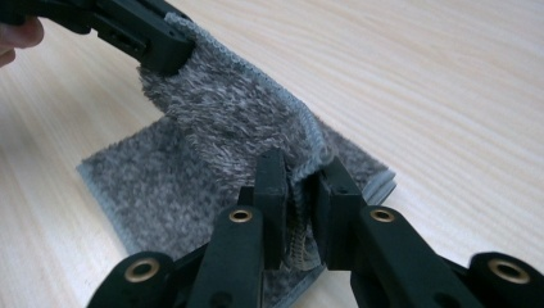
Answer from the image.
How far away from the viewer does the towel @ 212,109 sit? Answer in a sentence.
Answer:
The towel @ 212,109 sits about 11.9 cm away.
